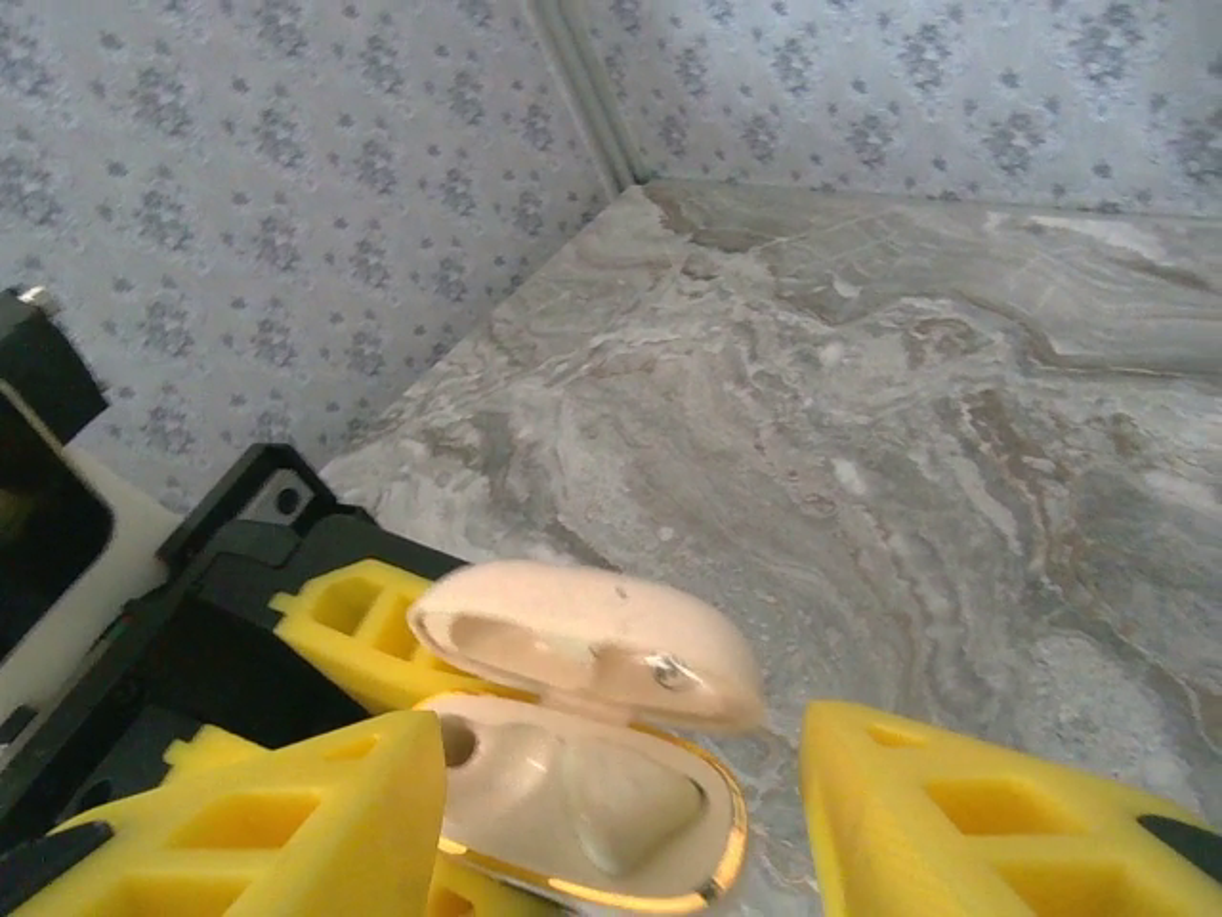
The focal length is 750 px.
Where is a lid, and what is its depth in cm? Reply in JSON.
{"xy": [579, 635], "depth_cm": 9.8}
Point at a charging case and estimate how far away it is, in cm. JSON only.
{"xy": [579, 803], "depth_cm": 9.4}
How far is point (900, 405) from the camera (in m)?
0.45
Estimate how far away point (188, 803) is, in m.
0.07
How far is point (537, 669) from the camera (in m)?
0.11
